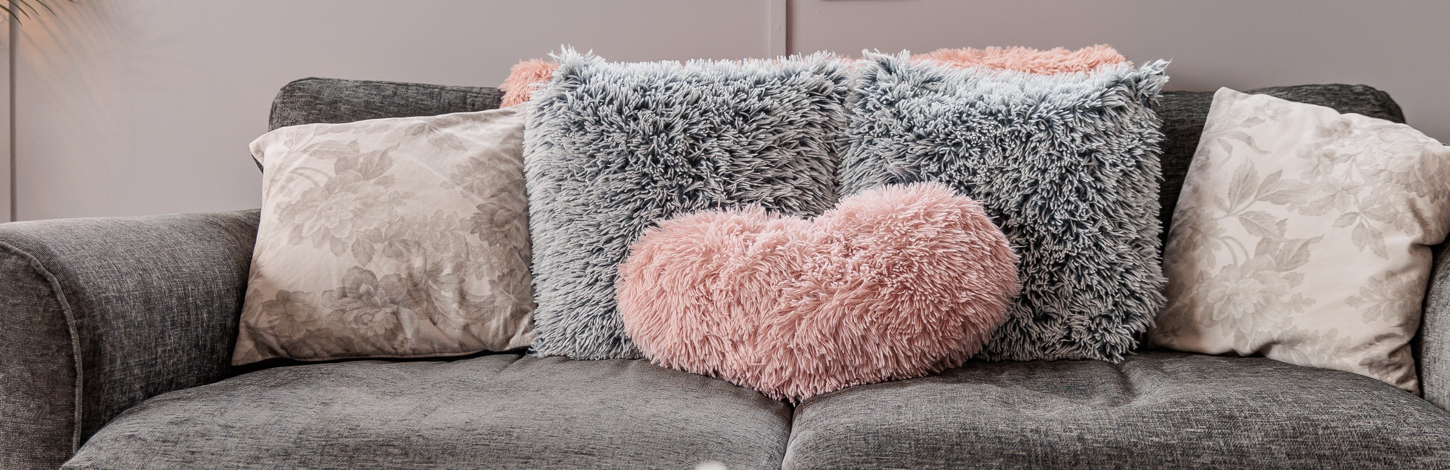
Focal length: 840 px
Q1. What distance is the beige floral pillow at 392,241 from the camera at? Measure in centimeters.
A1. 110

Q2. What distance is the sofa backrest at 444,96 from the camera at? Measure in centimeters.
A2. 136

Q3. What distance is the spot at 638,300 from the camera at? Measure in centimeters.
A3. 101

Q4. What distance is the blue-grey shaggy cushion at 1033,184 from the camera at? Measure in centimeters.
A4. 102

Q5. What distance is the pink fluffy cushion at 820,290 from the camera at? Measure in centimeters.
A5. 93

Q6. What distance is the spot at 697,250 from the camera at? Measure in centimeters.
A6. 98

